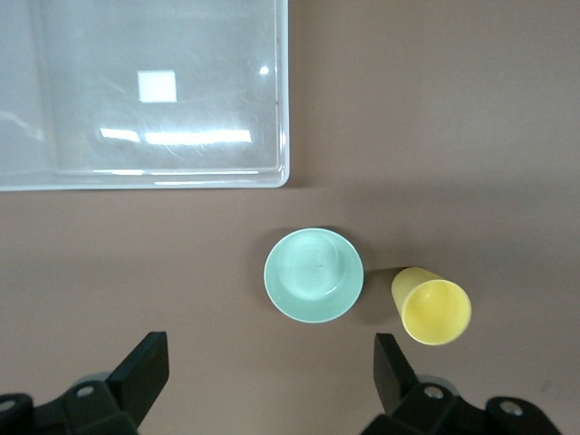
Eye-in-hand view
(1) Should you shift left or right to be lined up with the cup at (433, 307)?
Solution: right
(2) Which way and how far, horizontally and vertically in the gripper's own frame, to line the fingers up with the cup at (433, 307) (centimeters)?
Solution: 18.5 right / 6.9 down
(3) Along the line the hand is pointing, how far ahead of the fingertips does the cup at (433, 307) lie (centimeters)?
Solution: 26.6
